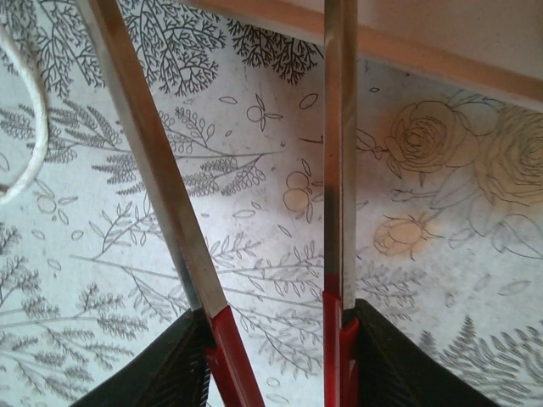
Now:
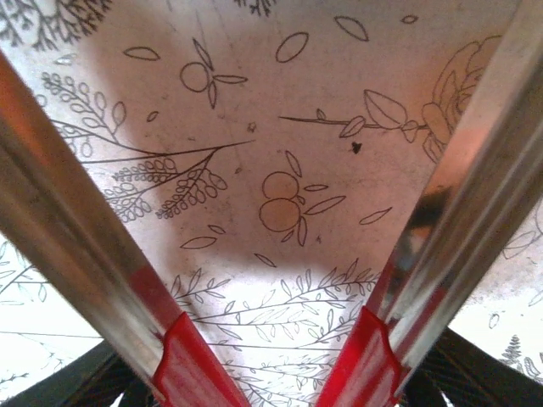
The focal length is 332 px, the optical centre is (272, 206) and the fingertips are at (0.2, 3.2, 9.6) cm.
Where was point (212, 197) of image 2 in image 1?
[256, 184]
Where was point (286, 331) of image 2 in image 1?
[295, 289]
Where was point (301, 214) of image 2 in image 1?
[309, 200]
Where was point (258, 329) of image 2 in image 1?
[275, 284]
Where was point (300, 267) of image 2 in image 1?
[307, 238]
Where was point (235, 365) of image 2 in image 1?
[257, 313]
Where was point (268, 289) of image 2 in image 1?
[285, 253]
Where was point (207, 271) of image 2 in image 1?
[246, 235]
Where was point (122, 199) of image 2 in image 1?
[203, 181]
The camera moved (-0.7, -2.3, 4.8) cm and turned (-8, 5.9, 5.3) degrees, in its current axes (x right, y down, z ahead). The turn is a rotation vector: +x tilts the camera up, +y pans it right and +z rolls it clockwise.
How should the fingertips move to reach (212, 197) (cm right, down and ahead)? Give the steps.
In image 1: (256, 184)
Lens distortion: small
Corrected for the turn = (256, 184) rotated by (8, -5.9, -5.3) degrees = (217, 139)
Shift in y = 139 - 197 = -58 px
Pixels from centre = 139 - 206 = -67 px
Depth = (focal length · move down - pixels from centre · move ahead) / shift = (332 · (-2.3) - (-67) · 4.8) / (-58) = (-763.6 - (-321.6)) / (-58) = -442 / (-58) = 7.6 cm
Right of the camera = (x - centre x) · depth / focal length = (212 - 272) · 7.6 / 332 = -1.4 cm
Down from the camera = (y - centre y) · depth / focal length = (197 - 206) · 7.6 / 332 = -0.2 cm
From the fingertips = (right, down, depth) - fingertips = (-1.4, -0.2, 7.6) - (0.2, 3.2, 9.6) = (-1.6, -3.4, -2.0) cm
Between the fingers? no
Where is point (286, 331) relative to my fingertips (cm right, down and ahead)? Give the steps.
In image 1: (295, 289)
Lens distortion: small
Corrected for the turn = (295, 289) rotated by (8, -5.9, -5.3) degrees = (266, 240)
Shift in y = 240 - 331 = -91 px
Pixels from centre = 240 - 206 = 34 px
Depth = (focal length · move down - pixels from centre · move ahead) / shift = (332 · (-2.3) - 34 · 4.8) / (-91) = (-763.6 - 163.2) / (-91) = -926.8 / (-91) = 10.2 cm
Right of the camera = (x - centre x) · depth / focal length = (286 - 272) · 10.2 / 332 = 0.4 cm
Down from the camera = (y - centre y) · depth / focal length = (331 - 206) · 10.2 / 332 = 3.8 cm
From the fingertips = (right, down, depth) - fingertips = (0.4, 3.8, 10.2) - (0.2, 3.2, 9.6) = (0.2, 0.6, 0.6) cm
Between the fingers? yes
